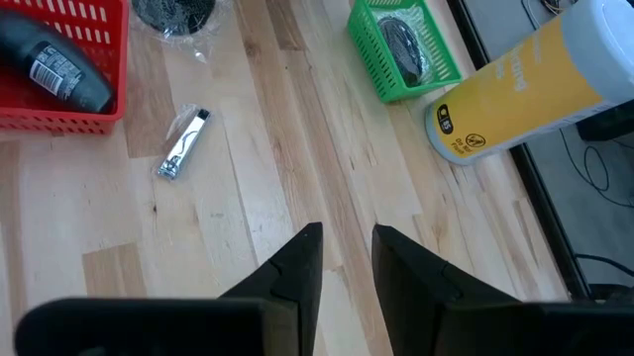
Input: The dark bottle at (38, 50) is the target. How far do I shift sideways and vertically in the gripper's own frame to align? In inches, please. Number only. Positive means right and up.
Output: -8.5, 2.4
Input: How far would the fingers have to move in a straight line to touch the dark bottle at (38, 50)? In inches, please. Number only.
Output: 10.7
